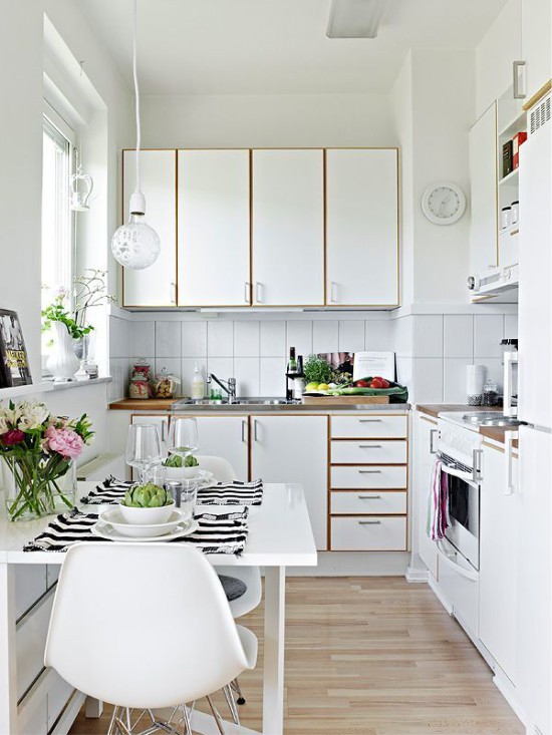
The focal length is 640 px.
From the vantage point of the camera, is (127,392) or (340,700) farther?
(127,392)

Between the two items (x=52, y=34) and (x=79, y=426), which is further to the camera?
(x=52, y=34)

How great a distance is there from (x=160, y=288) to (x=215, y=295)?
13.0 inches

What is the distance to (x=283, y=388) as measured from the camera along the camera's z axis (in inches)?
165

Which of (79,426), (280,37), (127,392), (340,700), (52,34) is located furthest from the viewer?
(127,392)

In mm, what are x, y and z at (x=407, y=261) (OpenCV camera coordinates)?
(750, -604, 3664)

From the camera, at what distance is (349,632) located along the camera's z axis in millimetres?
2867

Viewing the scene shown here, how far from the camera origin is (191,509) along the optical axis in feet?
5.80

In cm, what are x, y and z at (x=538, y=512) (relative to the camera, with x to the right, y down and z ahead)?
(78, 43, 191)

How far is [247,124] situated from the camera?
411 cm

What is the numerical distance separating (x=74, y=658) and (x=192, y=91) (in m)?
3.55

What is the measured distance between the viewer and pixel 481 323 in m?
3.60

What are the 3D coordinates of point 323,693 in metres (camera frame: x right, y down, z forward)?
(0.17, 1.19, 2.36)

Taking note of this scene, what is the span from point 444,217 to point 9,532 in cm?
279

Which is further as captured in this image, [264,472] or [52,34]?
[264,472]

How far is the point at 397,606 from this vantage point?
3170 mm

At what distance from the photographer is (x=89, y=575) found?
1.35m

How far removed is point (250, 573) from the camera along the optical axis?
85.7 inches

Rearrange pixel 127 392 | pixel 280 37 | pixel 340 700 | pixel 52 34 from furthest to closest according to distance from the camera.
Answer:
pixel 127 392 > pixel 280 37 > pixel 52 34 > pixel 340 700

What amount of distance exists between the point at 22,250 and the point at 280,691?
5.64 ft

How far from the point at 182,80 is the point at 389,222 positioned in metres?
1.52

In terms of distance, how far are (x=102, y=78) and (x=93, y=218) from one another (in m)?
0.73

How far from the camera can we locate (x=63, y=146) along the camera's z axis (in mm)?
3439
